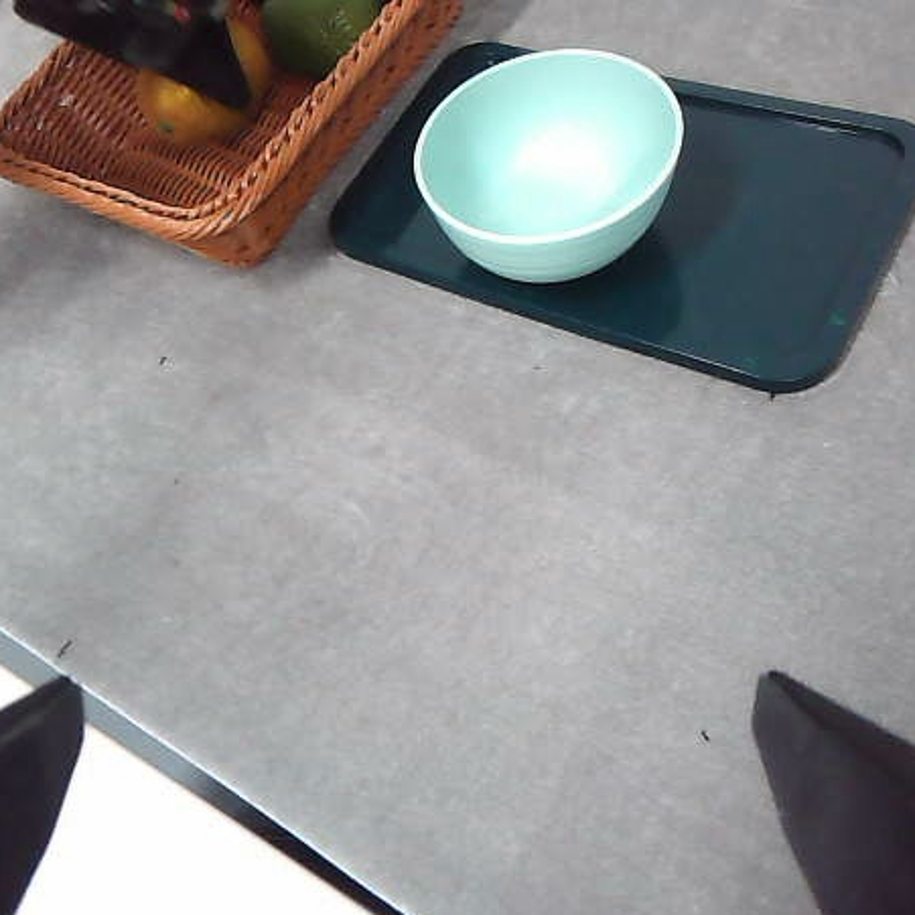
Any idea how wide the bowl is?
Around 0.120 m, I'd say.

